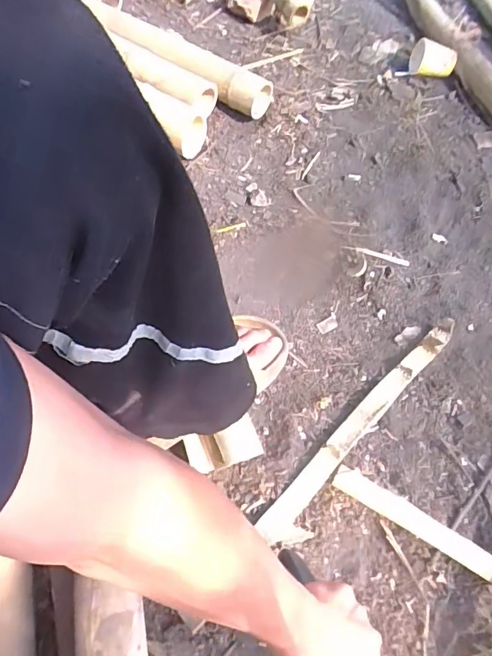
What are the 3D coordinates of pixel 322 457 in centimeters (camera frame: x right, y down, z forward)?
(9.8, 16.6, 61.2)

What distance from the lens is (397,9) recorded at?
108.6cm

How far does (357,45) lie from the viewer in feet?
3.425

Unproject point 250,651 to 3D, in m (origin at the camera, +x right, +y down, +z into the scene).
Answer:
(0.005, 0.359, 0.531)

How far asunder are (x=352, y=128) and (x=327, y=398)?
0.562 m

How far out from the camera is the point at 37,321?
0.637ft

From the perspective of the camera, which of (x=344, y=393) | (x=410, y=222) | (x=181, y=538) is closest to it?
(x=181, y=538)

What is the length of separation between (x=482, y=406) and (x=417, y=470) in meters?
0.141

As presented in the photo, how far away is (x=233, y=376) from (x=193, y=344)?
0.288 feet

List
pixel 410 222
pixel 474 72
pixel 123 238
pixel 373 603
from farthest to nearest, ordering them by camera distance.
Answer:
pixel 474 72
pixel 410 222
pixel 373 603
pixel 123 238

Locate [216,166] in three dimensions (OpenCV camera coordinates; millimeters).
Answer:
(-54, -295, 873)

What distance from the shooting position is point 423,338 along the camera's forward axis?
706 mm

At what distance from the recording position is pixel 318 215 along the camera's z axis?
2.755 ft

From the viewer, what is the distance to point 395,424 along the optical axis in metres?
0.662

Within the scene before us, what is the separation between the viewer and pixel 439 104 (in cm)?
98.4

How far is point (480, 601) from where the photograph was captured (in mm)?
559

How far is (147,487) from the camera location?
224mm

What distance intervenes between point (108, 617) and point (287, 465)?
0.278 m

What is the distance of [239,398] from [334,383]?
25.3cm

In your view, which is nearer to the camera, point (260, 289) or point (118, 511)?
point (118, 511)

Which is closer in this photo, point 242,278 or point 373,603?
point 373,603

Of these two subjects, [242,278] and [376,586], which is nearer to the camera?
[376,586]

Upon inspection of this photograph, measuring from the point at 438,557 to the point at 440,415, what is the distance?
0.603 feet
